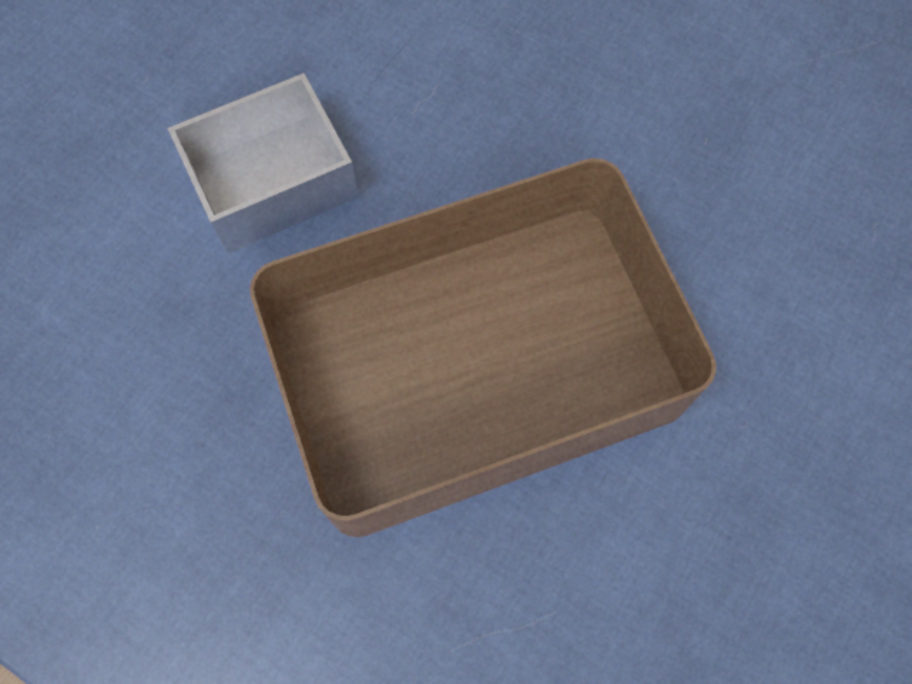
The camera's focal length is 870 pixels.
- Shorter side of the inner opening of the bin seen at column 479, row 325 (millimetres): 105
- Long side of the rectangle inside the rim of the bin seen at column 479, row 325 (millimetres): 156
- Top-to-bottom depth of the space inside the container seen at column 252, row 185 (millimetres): 28
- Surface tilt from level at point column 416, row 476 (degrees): 0
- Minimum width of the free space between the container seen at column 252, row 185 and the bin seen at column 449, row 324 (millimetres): 36
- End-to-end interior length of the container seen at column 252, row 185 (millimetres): 61
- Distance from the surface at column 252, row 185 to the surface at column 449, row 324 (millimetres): 115
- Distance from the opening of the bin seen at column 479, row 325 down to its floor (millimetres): 42
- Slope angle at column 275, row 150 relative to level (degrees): 0
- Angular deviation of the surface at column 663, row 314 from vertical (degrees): 0
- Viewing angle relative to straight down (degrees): 20
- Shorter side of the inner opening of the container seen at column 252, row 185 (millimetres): 47
